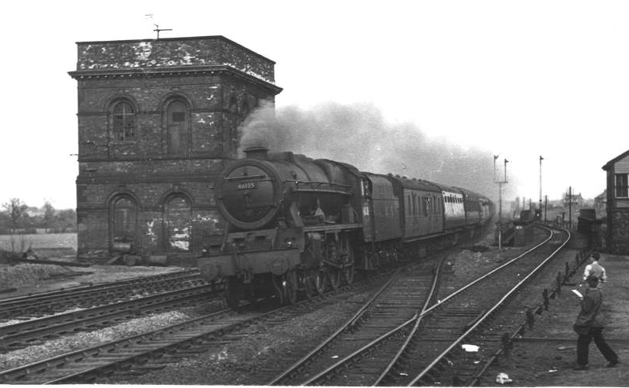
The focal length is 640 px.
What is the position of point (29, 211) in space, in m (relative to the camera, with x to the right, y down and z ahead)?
(-8.74, 0.54, 19.70)

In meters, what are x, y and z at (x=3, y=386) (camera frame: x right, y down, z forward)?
(-4.09, 2.52, 8.46)

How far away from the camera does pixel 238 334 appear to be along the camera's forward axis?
37.4 feet

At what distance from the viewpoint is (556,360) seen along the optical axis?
9.42 meters

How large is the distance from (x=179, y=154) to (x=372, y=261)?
37.0ft

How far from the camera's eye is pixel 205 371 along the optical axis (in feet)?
29.6

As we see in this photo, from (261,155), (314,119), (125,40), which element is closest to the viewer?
(261,155)

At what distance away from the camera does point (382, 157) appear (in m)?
35.6

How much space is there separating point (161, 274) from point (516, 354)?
15.1m

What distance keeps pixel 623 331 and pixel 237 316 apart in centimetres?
721

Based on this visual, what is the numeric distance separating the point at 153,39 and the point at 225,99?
12.5 feet

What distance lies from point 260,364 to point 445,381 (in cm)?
264

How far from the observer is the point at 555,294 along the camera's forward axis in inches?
606

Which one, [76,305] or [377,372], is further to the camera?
[76,305]

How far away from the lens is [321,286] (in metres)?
15.7

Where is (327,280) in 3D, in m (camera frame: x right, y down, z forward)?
(0.33, 2.21, 16.33)

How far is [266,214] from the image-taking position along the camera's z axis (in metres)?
13.7

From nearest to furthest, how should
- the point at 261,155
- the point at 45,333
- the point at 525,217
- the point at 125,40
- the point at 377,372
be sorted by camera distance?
the point at 377,372
the point at 45,333
the point at 261,155
the point at 125,40
the point at 525,217

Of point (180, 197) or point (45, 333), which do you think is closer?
point (45, 333)

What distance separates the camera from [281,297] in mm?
13856

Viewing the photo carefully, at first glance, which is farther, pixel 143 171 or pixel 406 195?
pixel 143 171

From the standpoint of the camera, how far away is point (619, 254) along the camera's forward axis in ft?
77.9

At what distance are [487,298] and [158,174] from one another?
16.3 m
